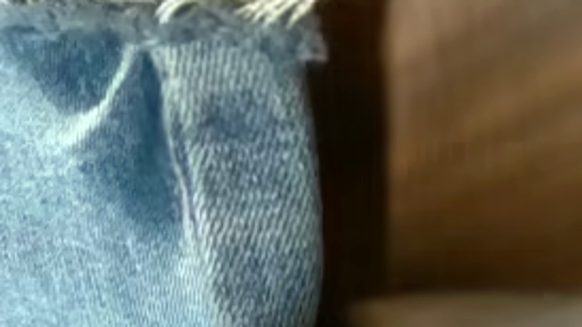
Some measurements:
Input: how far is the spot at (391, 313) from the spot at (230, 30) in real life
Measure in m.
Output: 0.048 m.
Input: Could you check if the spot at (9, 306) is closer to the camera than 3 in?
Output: No.
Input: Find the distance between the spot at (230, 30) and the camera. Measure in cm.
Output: 7.9 cm.
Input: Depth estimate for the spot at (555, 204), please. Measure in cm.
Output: 8.1 cm.
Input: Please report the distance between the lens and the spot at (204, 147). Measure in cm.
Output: 8.4 cm.
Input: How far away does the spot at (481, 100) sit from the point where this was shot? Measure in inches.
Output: 3.1 in.
